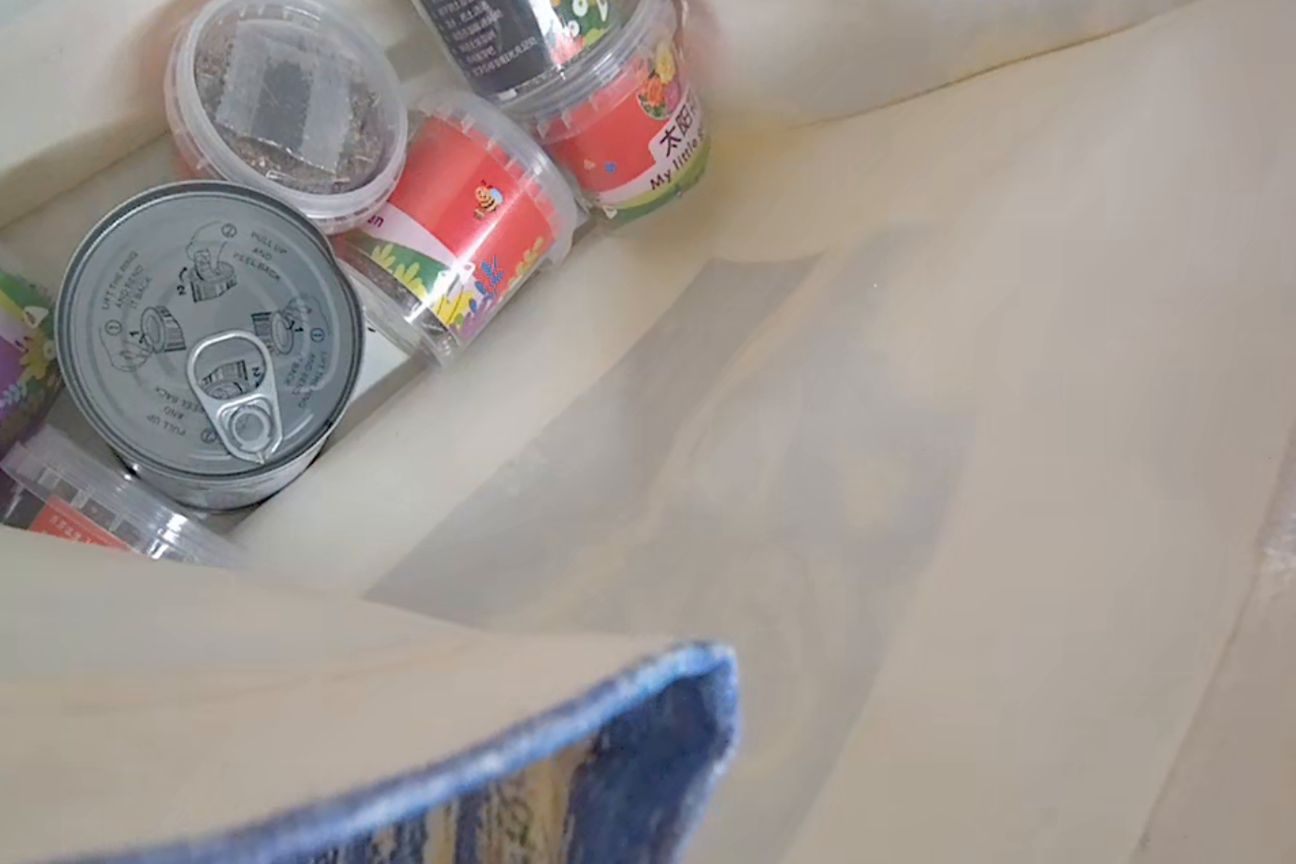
Would a 1 in slot accommodate the metal can at (208, 310) widthwise? (Y/N) -> N
